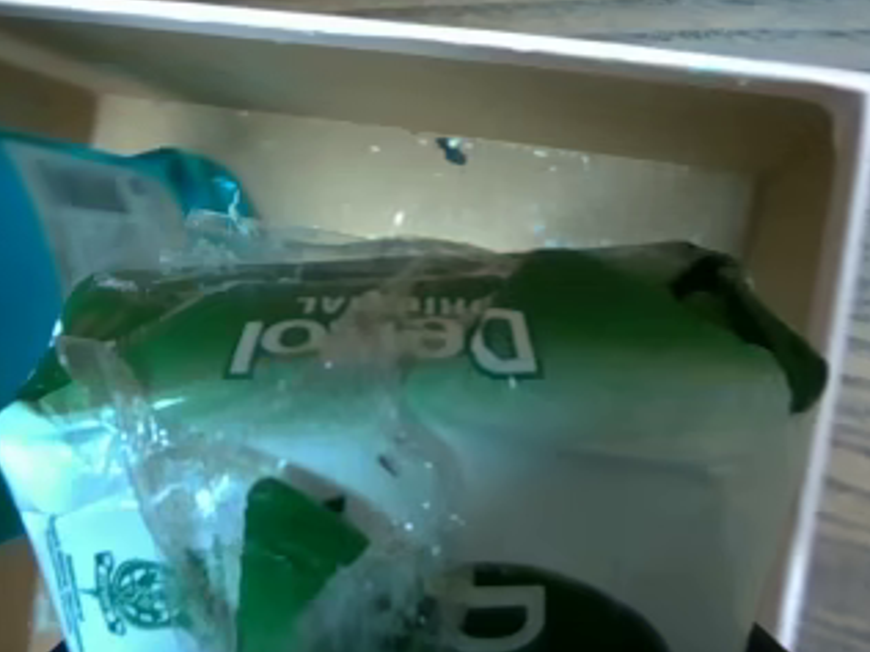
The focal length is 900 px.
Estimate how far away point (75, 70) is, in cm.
22.0
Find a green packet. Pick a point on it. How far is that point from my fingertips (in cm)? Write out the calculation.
Where the fingertips would meet: at (414, 626), depth ≈ 9.5 cm
Green packet: at (403, 480), depth ≈ 5.6 cm
Forward = object depth − fingertip depth = 5.6 − 9.5 = -3.9 cm
Right of the fingertips ≈ -0.1 cm
Down from the fingertips ≈ -2.3 cm
Straight-line distance = √(forward² + right² + down²) = √((-3.9)² + (-0.1)² + (-2.3)²) = 4.5 cm
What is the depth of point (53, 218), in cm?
15.5
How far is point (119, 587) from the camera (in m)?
0.059
